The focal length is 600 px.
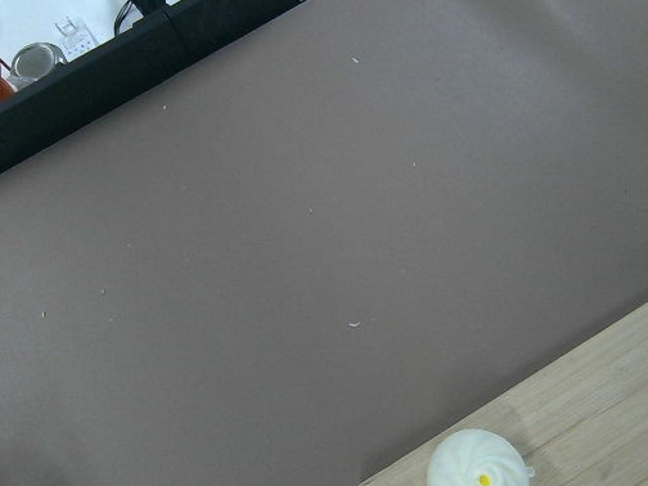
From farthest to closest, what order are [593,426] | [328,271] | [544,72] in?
[544,72]
[328,271]
[593,426]

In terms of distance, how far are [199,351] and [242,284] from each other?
56 mm

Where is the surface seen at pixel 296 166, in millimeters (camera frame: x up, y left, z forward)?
(59, 21, 470)

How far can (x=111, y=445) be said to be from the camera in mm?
416

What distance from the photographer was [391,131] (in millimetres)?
468

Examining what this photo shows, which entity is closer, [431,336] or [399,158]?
[431,336]

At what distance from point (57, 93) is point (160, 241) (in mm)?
139

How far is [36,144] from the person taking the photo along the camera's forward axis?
503 millimetres

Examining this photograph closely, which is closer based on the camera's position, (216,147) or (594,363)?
(594,363)

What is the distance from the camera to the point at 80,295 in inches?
18.05

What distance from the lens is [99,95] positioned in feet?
1.63

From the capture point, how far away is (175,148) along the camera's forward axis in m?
0.49

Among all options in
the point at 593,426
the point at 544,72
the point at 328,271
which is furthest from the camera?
the point at 544,72

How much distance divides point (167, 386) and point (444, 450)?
19.8cm

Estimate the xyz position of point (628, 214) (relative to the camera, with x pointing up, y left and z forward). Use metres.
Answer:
(0.021, -0.218, 0.419)

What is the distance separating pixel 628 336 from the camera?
37.7 cm

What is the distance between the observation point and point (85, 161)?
499 mm

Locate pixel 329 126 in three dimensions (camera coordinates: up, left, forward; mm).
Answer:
(92, -5, 478)

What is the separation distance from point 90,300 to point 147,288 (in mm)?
44

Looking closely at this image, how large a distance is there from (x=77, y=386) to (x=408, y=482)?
0.24m

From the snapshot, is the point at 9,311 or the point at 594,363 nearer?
the point at 594,363

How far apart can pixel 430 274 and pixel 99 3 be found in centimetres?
49.9

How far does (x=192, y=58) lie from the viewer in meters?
0.52
